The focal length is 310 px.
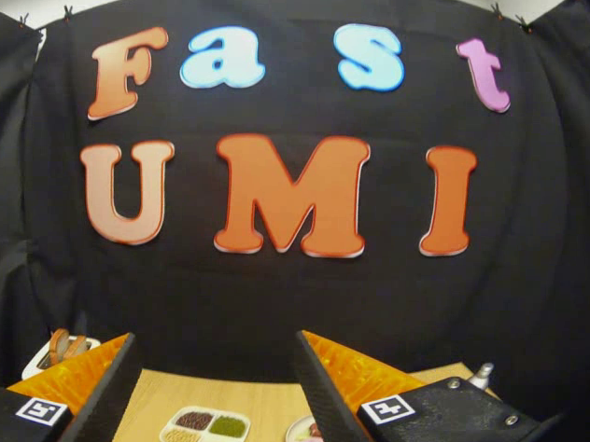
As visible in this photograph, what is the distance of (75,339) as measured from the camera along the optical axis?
427 millimetres

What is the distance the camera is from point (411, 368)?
799 millimetres

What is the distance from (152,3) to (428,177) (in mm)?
999

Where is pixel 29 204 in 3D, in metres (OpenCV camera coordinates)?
(-0.860, -0.056, 0.727)

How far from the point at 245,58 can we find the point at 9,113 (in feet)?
2.657

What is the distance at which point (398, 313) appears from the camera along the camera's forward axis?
0.768 metres

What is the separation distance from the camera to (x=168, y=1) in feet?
2.127

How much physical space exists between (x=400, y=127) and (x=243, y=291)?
61.6 centimetres

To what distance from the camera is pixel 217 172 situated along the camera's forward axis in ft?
2.357

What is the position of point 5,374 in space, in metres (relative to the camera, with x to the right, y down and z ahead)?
(-0.939, 0.658, 0.558)

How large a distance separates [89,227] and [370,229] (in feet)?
2.606

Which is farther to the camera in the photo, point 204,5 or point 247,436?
point 204,5

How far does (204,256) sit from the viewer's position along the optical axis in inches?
29.57

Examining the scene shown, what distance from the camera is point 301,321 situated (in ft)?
2.520

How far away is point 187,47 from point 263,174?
18.42 inches

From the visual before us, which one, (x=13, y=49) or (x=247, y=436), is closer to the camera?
(x=247, y=436)

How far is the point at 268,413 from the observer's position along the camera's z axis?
548mm

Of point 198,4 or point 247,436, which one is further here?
point 198,4

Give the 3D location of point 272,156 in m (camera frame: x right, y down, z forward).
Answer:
(-0.050, -0.174, 0.704)

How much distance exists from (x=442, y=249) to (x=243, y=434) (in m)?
0.671

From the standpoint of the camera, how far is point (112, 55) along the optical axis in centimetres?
67.1
